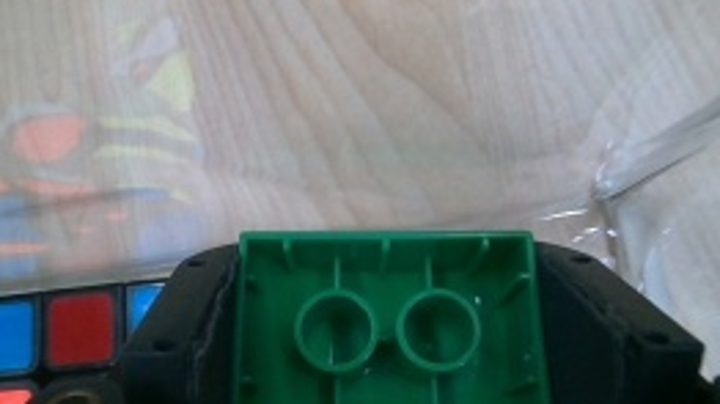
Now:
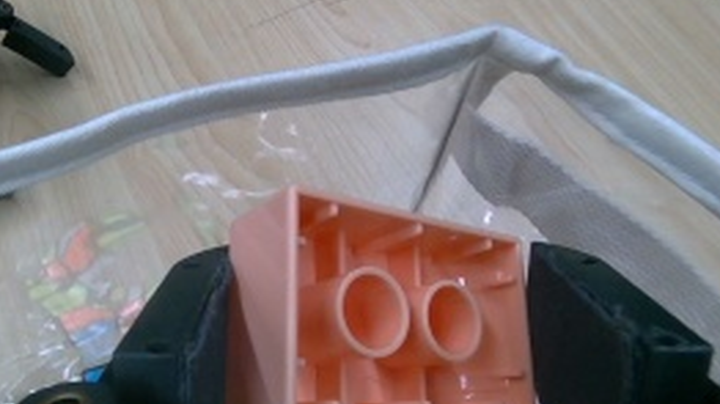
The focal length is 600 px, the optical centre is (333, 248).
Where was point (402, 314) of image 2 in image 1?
moved
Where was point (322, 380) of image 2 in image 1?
moved
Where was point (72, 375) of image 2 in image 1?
[17, 268]
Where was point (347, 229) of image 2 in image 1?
moved
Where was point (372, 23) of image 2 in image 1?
out of view
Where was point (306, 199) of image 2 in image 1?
moved
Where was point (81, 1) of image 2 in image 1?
out of view
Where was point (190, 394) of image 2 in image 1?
on the gripper
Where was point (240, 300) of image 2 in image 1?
moved
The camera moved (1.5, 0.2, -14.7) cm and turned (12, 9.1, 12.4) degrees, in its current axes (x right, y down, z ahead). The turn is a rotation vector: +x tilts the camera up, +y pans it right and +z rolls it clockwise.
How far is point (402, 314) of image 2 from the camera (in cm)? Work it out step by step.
Same point in image 1: it moved, so can't triangulate
Depth ≈ 9.2 cm
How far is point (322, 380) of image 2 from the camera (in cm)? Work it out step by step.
Same point in image 1: it moved, so can't triangulate
Depth ≈ 8.8 cm
